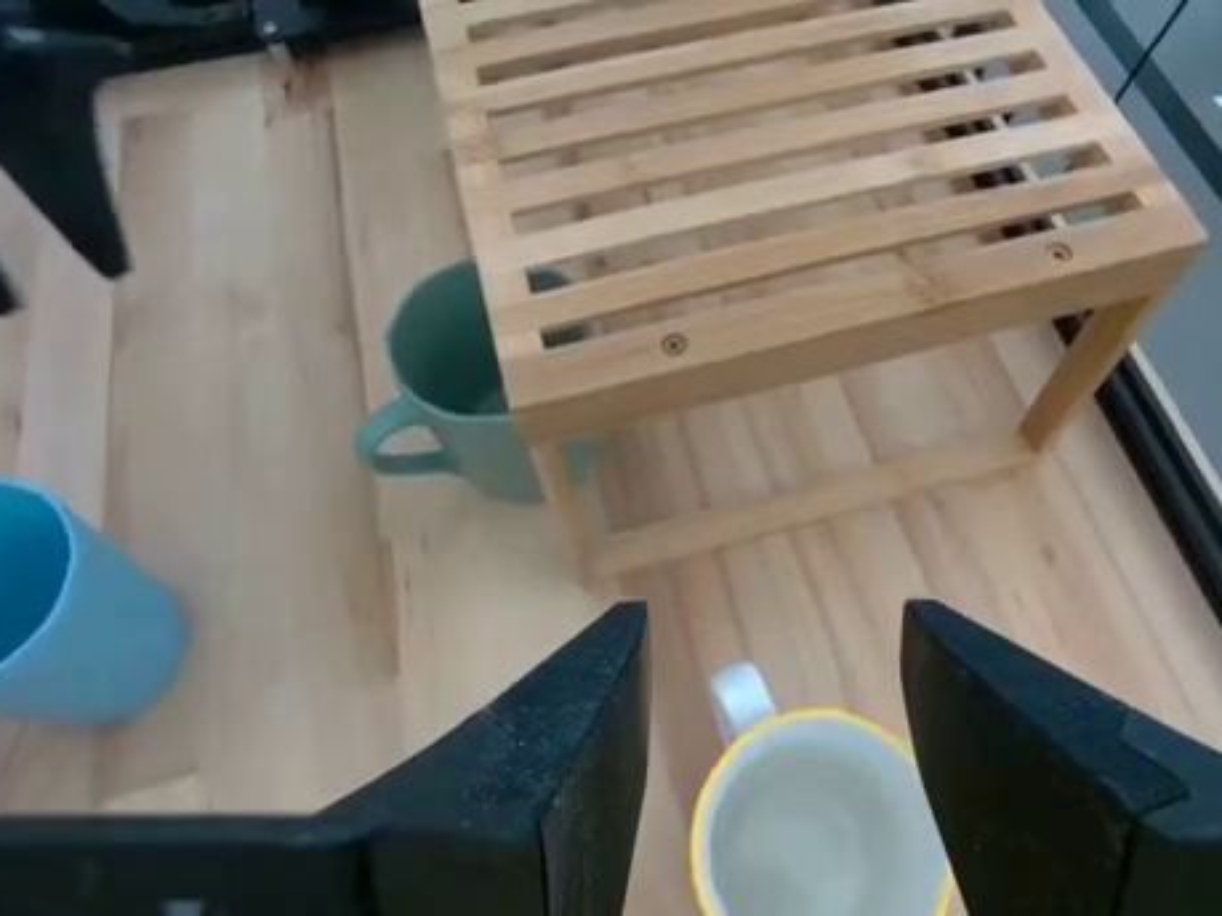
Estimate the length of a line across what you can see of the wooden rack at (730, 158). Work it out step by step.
Physical span ≈ 25.1 cm
Edges: (489, 295), (1136, 142)
Apparent span = √((1136 - 489)² + (295 - 142)²) = 665 px
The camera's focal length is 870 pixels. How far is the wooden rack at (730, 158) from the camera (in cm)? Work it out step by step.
Depth = focal length · physical span / apparent span = 870 · 25.1 / 665 = 32.8 cm
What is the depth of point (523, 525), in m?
0.441
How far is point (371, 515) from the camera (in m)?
0.442
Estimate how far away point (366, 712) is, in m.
0.397
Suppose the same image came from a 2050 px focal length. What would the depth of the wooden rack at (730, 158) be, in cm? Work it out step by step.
Depth = focal length · physical span / apparent span = 2050 · 25.1 / 665 = 77.4 cm
